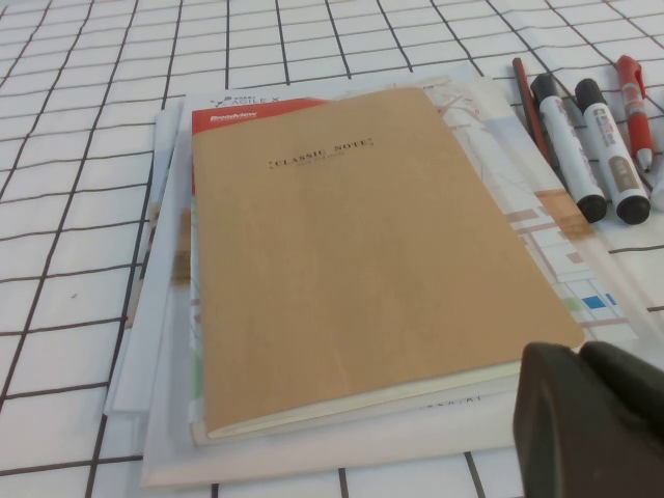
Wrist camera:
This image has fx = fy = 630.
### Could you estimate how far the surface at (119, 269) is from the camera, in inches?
13.3 in.

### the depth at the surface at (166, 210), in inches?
14.0 in.

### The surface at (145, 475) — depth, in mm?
234 mm.

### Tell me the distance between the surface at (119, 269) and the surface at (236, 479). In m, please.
0.150 m.

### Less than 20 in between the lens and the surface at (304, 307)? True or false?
True.

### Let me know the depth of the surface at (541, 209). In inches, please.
12.1 in.

